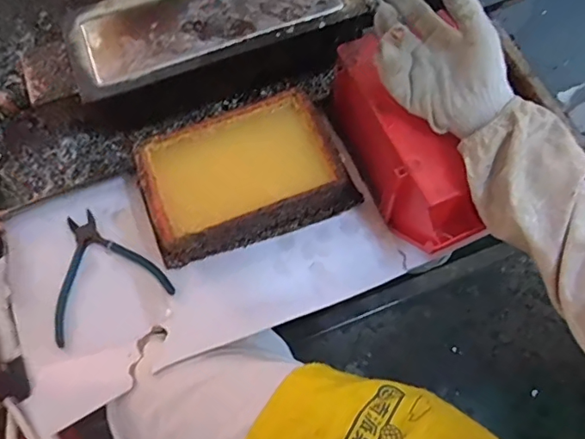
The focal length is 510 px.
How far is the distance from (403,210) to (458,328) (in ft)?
2.872

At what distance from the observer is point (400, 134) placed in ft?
1.604

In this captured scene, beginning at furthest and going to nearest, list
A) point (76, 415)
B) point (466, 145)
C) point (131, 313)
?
point (131, 313) > point (76, 415) > point (466, 145)

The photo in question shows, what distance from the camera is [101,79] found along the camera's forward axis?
0.583 meters

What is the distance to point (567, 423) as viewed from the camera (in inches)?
47.55

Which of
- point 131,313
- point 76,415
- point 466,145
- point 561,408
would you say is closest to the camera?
point 466,145

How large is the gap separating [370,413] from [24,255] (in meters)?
0.403

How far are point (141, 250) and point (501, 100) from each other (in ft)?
1.309

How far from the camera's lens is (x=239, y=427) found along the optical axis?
1.584 ft

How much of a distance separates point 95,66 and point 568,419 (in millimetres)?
1256

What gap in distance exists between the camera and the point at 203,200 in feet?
1.946

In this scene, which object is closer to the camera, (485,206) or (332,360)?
(485,206)

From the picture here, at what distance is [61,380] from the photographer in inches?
20.38

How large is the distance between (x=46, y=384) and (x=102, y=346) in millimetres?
60

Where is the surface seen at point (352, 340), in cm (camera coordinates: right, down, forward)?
(14.9, 30.0, 128.1)

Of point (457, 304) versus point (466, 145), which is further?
point (457, 304)

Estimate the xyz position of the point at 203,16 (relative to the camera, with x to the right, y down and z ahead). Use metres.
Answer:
(-0.105, -0.240, 0.605)

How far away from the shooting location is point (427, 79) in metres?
0.471

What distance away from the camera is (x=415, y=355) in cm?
128.2

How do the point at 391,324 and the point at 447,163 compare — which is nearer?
the point at 447,163

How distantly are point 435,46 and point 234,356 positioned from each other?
0.361 m

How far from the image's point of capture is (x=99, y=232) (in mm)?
586

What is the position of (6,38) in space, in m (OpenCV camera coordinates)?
(-0.390, -0.247, 0.706)
